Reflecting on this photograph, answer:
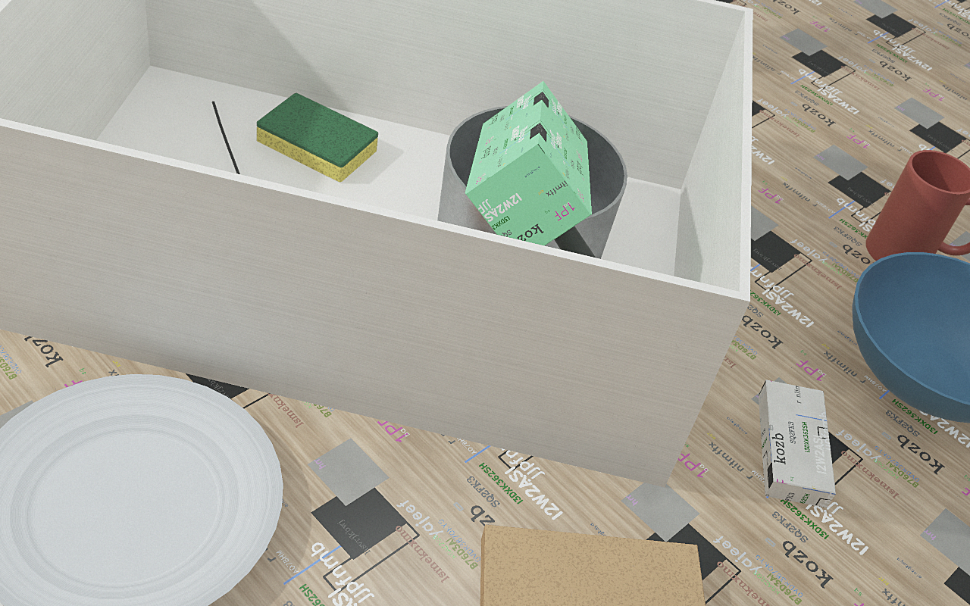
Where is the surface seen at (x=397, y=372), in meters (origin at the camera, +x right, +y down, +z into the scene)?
(-0.069, 0.054, 0.875)

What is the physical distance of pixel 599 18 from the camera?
1069 millimetres

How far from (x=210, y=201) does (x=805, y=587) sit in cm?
53.6

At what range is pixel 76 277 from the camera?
34.02 inches

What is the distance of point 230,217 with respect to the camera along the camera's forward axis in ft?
2.594

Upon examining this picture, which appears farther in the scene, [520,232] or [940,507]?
[940,507]

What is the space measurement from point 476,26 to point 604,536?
20.65 inches

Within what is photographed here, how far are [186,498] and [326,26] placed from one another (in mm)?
521

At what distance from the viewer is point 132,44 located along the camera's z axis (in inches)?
44.80

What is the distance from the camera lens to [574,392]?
854 mm

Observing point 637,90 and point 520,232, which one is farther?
point 637,90

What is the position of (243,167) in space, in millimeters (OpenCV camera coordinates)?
(-240, -134, 1108)

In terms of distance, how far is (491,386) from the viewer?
2.844 ft

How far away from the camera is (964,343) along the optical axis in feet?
3.534

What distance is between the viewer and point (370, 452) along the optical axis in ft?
2.936

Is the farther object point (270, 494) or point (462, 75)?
point (462, 75)

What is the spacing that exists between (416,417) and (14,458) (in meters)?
0.305
